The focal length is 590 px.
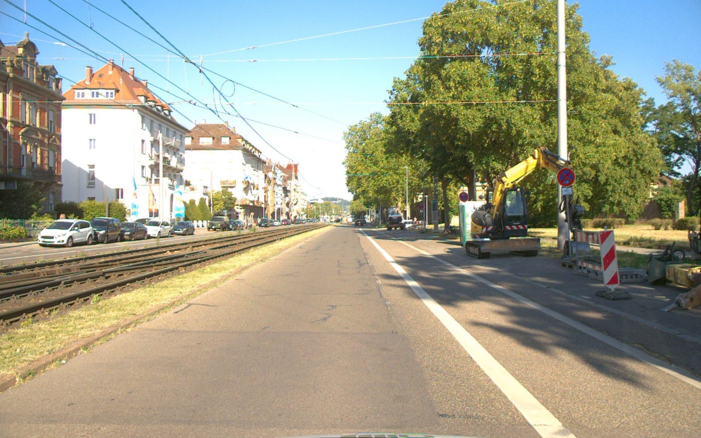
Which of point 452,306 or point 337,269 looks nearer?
point 452,306

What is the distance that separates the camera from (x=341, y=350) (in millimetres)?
6898

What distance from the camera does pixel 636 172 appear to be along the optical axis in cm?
4842

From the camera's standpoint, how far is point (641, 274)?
13534 mm

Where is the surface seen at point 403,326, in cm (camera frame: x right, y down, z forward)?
(70, 156, 866)

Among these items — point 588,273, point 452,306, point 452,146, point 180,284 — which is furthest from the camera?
point 452,146

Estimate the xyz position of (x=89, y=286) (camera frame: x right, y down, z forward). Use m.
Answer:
(-6.28, 1.60, 13.88)

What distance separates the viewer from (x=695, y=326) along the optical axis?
844cm

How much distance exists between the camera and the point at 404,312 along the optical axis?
32.2 feet

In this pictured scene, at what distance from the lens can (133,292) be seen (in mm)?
11458

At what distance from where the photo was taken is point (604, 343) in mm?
7893

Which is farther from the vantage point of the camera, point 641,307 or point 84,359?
point 641,307

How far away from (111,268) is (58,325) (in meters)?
10.7

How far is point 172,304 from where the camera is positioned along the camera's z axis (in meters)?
9.90

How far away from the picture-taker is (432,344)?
7.40m

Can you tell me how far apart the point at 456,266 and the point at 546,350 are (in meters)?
13.0

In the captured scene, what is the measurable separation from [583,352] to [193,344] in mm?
4804

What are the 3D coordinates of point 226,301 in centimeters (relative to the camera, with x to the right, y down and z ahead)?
(-244, 154, 1113)

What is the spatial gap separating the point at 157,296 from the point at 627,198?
4540 cm

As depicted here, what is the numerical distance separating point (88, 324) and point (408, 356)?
445cm

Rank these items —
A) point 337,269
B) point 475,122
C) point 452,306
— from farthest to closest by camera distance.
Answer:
point 475,122 → point 337,269 → point 452,306

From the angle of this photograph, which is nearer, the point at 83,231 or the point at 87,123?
the point at 83,231

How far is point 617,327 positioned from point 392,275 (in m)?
7.77
